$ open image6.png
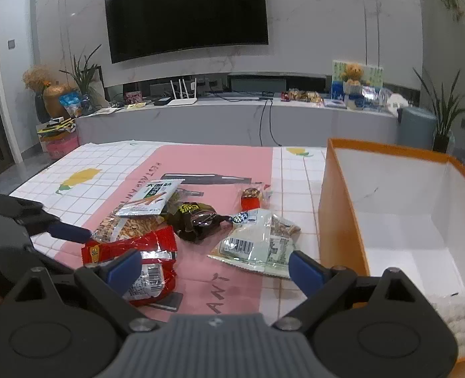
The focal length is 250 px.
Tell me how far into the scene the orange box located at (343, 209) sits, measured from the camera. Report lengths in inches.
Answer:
~7.8 in
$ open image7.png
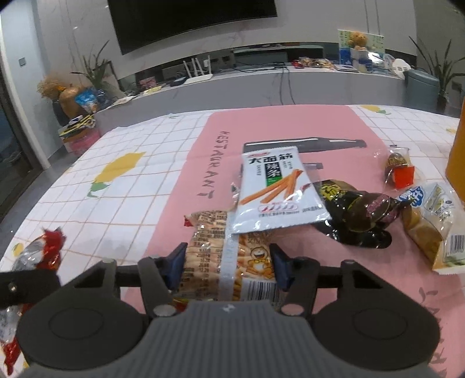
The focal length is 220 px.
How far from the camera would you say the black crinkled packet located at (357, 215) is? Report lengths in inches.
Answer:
~5.8 in
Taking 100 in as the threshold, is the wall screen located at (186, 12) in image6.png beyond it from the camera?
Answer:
no
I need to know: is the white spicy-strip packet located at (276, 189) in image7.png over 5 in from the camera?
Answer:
yes
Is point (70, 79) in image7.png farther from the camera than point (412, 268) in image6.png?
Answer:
yes
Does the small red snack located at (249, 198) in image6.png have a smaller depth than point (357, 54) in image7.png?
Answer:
yes
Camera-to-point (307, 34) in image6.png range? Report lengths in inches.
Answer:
~53.0 in
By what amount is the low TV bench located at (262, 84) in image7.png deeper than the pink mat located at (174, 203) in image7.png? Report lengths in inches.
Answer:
~38.1 in
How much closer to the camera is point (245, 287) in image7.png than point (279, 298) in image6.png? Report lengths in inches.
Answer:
5.1 in
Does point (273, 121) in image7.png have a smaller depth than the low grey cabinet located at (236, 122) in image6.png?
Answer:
yes
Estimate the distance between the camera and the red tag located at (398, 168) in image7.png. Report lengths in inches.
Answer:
~6.7 in
